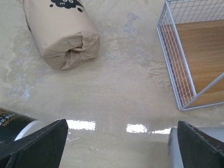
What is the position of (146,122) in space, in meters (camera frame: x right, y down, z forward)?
(0.065, 0.072, 0.360)

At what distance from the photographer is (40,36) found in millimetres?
331

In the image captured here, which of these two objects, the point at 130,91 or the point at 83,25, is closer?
the point at 83,25

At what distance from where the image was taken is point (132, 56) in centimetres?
41.2

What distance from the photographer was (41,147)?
4.22 inches

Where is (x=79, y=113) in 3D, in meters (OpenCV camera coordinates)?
(-0.059, 0.056, 0.369)

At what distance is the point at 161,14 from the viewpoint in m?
0.40

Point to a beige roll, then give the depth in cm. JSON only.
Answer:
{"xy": [62, 28], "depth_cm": 32.1}

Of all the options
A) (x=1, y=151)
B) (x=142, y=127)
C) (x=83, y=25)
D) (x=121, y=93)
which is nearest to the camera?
(x=1, y=151)

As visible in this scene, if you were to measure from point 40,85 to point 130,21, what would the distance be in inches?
9.30

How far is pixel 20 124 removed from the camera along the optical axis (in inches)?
11.00

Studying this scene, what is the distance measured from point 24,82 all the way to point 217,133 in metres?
0.35

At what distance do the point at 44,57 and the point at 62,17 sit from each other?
0.238 feet

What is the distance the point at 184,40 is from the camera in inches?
16.14

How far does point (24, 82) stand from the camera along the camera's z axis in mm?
394

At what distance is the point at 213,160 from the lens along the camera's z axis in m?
0.08

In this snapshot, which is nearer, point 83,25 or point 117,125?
point 83,25

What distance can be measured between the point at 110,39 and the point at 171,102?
186 mm
